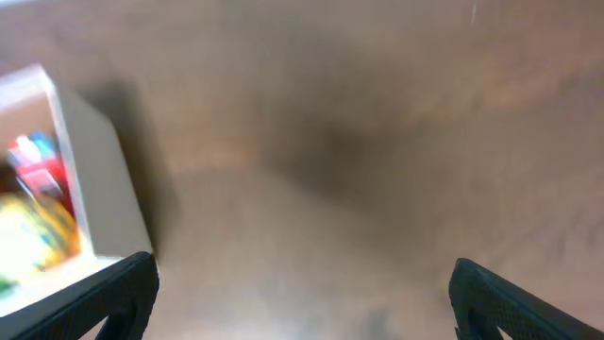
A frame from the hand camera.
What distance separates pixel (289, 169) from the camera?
approximately 34.3cm
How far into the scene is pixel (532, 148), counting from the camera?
approximately 34.0cm
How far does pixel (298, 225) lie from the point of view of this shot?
approximately 32.3cm
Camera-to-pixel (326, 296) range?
approximately 29.9cm
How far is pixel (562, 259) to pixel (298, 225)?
approximately 26.4cm
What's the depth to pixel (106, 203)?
approximately 27.0cm
